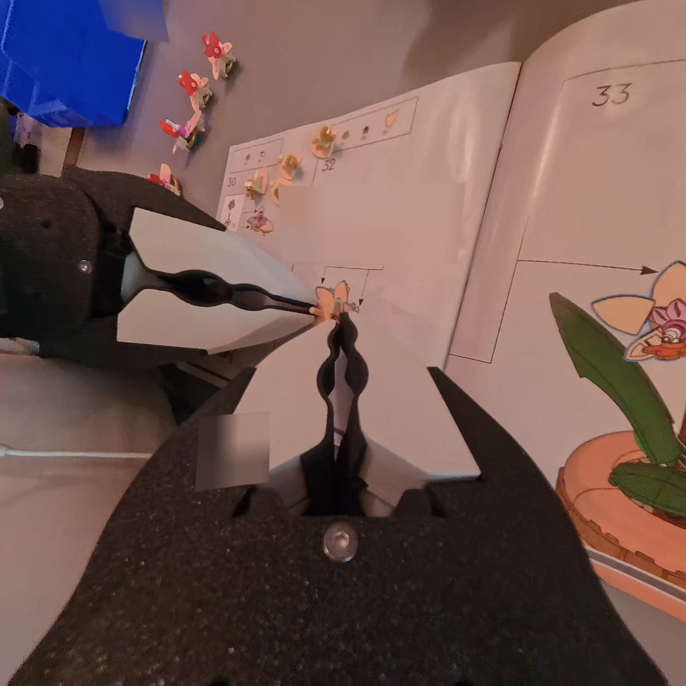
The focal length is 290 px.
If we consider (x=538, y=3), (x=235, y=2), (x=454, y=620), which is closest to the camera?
(x=454, y=620)

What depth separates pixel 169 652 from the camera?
1.51 inches

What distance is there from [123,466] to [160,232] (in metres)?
0.119

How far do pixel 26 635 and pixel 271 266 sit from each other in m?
0.164

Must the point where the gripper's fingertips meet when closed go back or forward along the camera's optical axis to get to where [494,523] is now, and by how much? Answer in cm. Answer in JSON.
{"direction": "back", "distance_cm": 8.8}

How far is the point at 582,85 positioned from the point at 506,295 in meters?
0.075

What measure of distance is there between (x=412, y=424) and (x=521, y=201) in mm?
96

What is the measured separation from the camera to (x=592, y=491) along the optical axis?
90 millimetres

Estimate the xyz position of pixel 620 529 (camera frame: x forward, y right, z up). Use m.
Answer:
(0.086, 0.083, -0.056)

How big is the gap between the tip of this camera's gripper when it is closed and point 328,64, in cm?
16.7

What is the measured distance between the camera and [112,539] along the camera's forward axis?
5.3cm

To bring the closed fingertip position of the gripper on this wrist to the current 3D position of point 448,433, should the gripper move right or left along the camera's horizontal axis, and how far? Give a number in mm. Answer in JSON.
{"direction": "right", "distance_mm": 28}

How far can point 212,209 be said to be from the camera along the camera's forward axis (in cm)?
23.3

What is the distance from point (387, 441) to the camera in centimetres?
7.1

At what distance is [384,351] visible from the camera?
10.2 cm

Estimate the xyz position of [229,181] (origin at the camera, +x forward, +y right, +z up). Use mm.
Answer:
(224, -88, 126)

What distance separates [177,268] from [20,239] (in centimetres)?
6.3

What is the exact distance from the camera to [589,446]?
0.302 feet

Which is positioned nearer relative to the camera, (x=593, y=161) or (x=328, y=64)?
(x=593, y=161)

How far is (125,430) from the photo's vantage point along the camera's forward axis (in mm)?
160

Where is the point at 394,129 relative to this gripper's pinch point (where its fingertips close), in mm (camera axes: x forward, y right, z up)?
(3, 28, 98)

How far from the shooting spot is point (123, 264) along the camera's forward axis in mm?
146

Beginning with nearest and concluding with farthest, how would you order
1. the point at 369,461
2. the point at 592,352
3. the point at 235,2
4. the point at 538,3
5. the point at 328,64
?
the point at 369,461 < the point at 592,352 < the point at 538,3 < the point at 328,64 < the point at 235,2

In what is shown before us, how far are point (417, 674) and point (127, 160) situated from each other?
1.623 ft

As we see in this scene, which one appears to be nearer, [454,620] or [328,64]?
[454,620]

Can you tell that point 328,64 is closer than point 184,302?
No

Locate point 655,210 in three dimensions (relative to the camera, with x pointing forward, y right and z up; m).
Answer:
(0.089, 0.097, 0.041)
